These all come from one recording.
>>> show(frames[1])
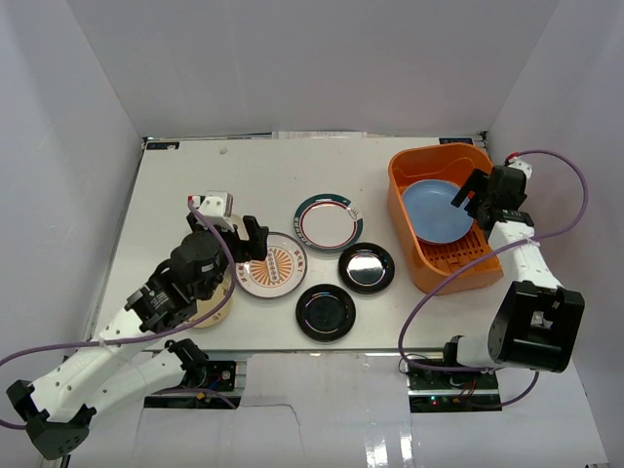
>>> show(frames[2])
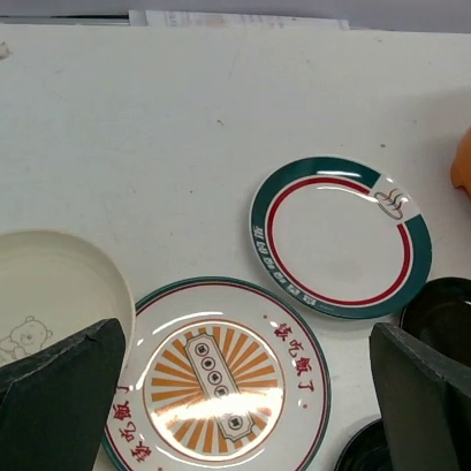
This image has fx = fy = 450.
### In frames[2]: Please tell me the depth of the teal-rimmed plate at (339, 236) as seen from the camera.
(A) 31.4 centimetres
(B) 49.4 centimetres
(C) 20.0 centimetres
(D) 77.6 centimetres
B

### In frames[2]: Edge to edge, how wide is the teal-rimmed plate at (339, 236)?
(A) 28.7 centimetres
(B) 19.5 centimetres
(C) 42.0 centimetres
B

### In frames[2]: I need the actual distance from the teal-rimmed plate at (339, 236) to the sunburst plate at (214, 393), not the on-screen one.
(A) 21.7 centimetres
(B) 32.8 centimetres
A

